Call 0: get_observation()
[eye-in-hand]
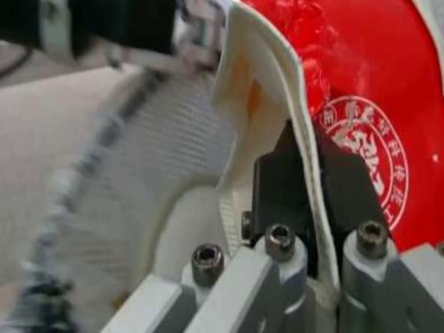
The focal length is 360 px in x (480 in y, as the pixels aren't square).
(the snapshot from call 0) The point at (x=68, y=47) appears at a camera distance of 18.0 centimeters.
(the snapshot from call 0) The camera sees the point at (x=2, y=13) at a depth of 16.9 centimeters.
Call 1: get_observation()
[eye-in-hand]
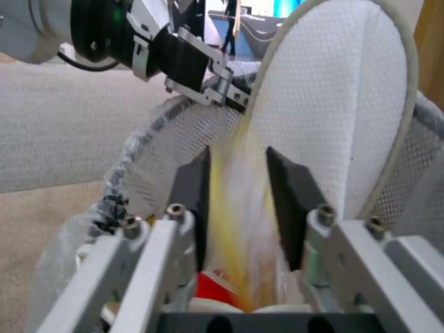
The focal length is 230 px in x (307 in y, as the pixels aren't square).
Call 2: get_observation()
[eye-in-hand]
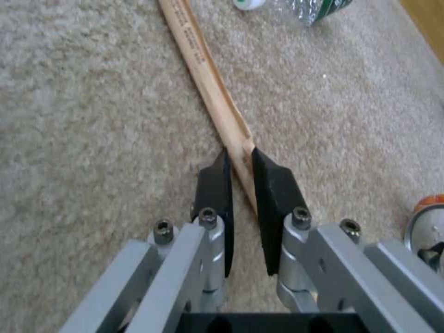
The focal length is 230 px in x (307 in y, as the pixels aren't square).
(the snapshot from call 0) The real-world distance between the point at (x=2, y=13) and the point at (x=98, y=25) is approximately 3.9 centimeters.
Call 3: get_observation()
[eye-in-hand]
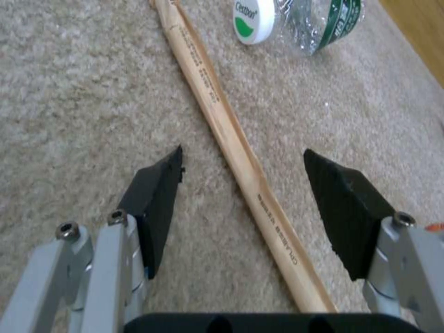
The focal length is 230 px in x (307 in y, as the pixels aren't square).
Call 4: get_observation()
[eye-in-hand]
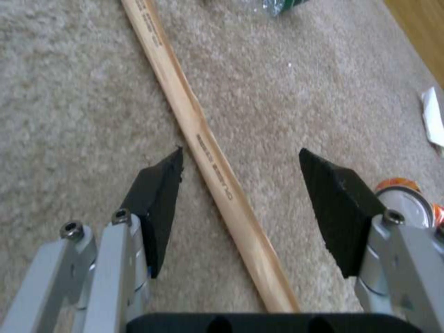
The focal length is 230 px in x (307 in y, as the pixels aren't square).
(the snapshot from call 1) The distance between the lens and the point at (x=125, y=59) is 18.4 centimeters.
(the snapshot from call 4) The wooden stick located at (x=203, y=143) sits 14.8 centimeters from the camera.
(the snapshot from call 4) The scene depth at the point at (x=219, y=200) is 14.3 centimeters.
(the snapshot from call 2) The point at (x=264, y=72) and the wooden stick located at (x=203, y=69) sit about 6.5 centimeters from each other.
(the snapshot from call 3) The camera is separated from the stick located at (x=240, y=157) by 14.4 centimeters.
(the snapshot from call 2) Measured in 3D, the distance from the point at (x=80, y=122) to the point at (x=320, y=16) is 24.8 centimeters.
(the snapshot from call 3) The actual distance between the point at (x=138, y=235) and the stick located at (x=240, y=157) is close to 8.0 centimeters.
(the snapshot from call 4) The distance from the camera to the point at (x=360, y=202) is 8.7 centimeters.
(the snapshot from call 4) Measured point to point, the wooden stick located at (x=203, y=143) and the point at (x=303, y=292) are 10.9 centimeters apart.
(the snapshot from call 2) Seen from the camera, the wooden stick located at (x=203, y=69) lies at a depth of 14.7 centimeters.
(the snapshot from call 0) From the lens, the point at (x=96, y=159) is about 17.4 centimeters away.
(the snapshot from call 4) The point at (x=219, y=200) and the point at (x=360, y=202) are 7.9 centimeters apart.
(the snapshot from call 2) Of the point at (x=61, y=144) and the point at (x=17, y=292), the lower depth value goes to the point at (x=17, y=292).
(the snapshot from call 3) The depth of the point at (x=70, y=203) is 9.9 centimeters.
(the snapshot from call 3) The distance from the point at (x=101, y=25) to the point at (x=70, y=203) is 8.5 centimeters.
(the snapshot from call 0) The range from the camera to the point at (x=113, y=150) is 18.0 centimeters.
